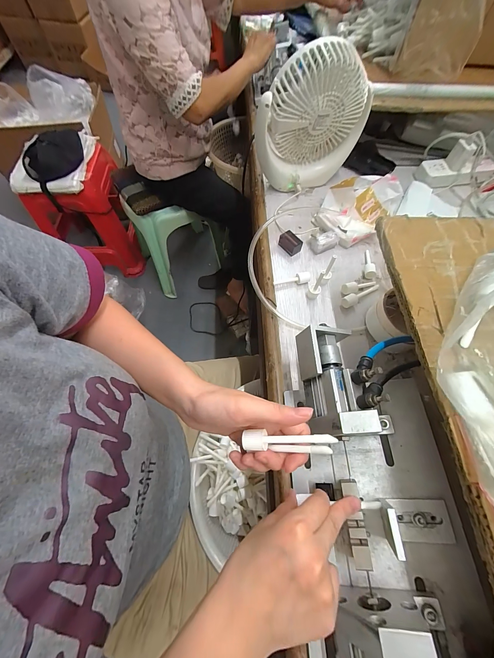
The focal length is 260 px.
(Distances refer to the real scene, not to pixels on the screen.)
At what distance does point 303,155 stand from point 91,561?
63.8 centimetres

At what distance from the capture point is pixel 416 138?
66.0 centimetres

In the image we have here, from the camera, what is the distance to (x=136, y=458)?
0.23 m

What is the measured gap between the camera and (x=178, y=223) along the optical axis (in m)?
0.95

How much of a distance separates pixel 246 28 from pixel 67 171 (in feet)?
2.55

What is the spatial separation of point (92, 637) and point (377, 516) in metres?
0.26

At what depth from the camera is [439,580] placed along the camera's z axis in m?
0.24

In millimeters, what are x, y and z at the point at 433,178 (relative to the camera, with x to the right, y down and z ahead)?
(396, -319, 554)

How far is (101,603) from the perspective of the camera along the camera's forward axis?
182mm

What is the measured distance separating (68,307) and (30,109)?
158.5cm

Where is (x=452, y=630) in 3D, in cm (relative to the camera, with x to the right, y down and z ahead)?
(18.1, 26.6, 23.1)

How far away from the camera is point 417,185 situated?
553 mm

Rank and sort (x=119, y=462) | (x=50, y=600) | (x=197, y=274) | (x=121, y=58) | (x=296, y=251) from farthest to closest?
(x=197, y=274) → (x=121, y=58) → (x=296, y=251) → (x=119, y=462) → (x=50, y=600)

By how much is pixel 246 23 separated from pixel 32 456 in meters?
1.28

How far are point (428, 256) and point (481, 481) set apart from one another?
232mm

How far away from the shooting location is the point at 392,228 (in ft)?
1.06

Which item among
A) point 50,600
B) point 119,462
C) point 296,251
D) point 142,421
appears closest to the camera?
point 50,600

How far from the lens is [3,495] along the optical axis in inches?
5.75

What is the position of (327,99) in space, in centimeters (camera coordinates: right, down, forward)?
(12.7, -36.3, 41.3)

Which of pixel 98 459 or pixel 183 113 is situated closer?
pixel 98 459

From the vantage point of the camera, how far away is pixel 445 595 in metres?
0.24

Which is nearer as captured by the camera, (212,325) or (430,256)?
(430,256)

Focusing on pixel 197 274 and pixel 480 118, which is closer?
pixel 480 118
